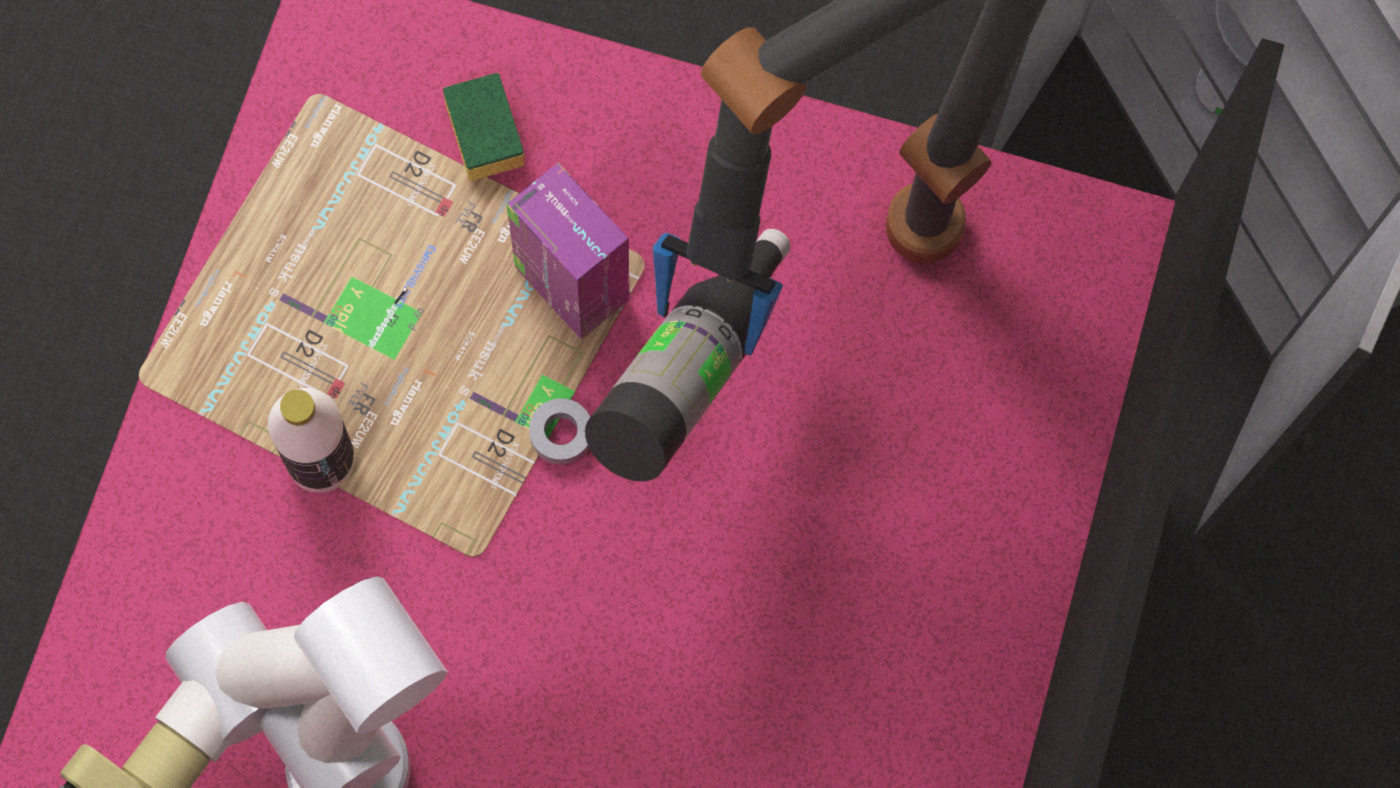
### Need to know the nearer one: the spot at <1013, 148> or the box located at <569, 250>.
box located at <569, 250>

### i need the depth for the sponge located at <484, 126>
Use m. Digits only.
2.53

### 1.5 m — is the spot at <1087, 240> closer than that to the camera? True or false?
False.

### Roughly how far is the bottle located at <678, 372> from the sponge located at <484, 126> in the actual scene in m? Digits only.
0.45

